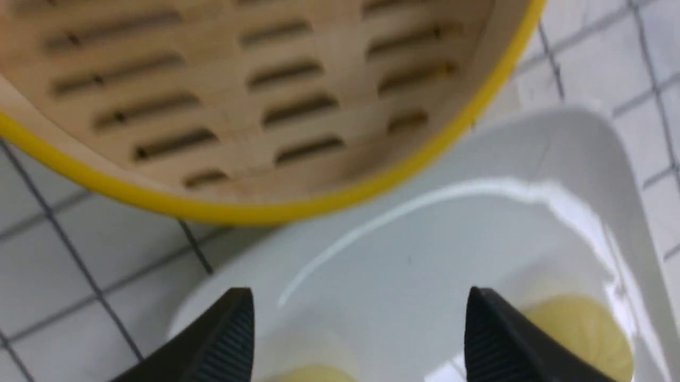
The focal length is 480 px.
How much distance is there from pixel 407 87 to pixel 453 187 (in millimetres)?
65

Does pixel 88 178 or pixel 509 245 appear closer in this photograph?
pixel 88 178

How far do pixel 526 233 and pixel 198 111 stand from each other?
0.171 m

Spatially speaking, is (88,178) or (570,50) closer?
(88,178)

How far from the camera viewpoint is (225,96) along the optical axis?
0.178 meters

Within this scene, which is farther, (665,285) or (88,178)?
(665,285)

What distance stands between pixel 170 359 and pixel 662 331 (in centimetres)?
28.1

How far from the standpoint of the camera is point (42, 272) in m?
0.214

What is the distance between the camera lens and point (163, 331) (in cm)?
22.7

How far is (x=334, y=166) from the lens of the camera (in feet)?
0.619

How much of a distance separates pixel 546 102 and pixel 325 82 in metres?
0.107

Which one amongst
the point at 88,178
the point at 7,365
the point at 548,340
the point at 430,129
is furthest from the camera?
the point at 7,365

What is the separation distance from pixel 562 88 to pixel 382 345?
0.523 feet

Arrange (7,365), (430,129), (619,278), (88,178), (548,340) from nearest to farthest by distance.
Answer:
(548,340), (88,178), (430,129), (7,365), (619,278)

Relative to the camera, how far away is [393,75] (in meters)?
0.190

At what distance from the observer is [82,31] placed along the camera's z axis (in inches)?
6.52

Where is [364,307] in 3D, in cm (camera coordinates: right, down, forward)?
(1.0, 5.5, 23.5)

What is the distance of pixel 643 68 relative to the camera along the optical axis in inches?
9.91

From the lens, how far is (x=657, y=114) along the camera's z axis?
258 millimetres

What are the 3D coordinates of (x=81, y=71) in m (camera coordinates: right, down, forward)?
(-0.091, -0.044, 0.167)

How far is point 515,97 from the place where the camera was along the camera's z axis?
0.719 ft

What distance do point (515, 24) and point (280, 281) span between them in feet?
0.473

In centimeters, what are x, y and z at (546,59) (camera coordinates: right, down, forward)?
(10.2, -6.9, 24.1)
